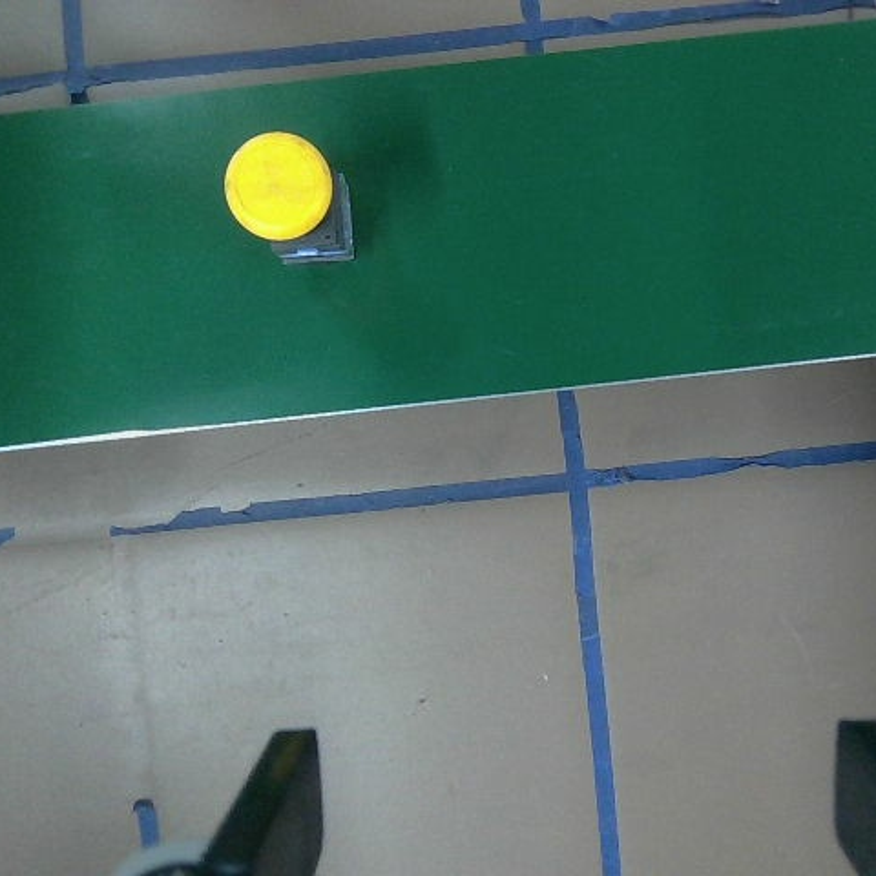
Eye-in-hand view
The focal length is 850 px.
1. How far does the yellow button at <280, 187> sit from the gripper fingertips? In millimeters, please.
243 mm
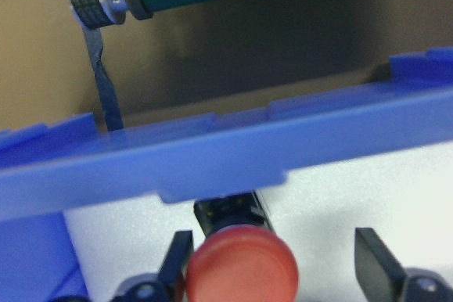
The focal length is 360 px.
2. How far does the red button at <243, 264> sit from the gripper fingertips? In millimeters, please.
37 mm
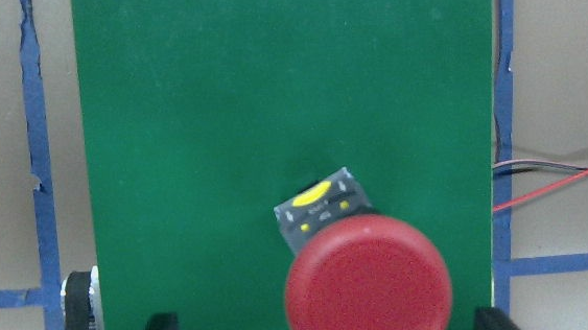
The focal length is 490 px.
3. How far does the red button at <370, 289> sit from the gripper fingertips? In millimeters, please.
23 mm
